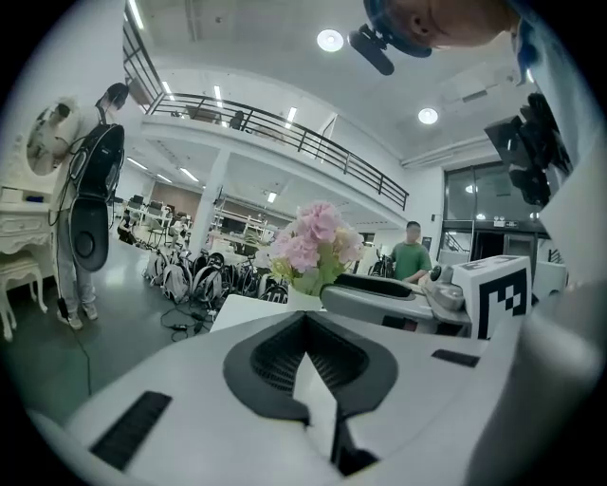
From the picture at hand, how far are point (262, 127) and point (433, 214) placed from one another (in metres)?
4.943

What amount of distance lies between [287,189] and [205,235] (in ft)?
8.312

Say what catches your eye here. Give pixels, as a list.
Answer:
- flowers (314, 243)

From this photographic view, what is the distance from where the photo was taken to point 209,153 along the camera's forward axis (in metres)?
2.532

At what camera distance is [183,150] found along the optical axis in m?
2.558

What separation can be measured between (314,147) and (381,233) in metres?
3.610

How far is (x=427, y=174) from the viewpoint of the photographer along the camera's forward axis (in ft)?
11.272

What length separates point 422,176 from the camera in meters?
3.581

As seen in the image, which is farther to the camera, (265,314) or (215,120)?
(215,120)

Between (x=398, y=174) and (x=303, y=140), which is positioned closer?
(x=303, y=140)

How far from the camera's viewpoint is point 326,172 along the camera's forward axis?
2831mm

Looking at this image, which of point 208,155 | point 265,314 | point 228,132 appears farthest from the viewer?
point 208,155

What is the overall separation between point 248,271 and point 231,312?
164.8cm

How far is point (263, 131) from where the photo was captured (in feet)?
8.840

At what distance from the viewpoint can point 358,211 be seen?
3.963m

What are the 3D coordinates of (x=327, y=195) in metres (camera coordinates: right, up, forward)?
(0.622, 1.183, 3.476)

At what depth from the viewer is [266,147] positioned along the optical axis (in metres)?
2.410

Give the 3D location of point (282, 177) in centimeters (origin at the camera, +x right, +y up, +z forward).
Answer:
(-48.1, 150.7, 313.3)
